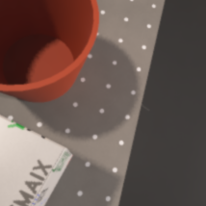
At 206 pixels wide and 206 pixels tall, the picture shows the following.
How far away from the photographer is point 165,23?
27.3 centimetres

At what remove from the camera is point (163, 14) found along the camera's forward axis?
275mm

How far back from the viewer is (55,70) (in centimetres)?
25.5

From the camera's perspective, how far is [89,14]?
0.181 m

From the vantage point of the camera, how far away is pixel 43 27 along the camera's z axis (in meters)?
0.250

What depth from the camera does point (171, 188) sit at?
246mm

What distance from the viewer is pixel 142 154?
9.84 inches
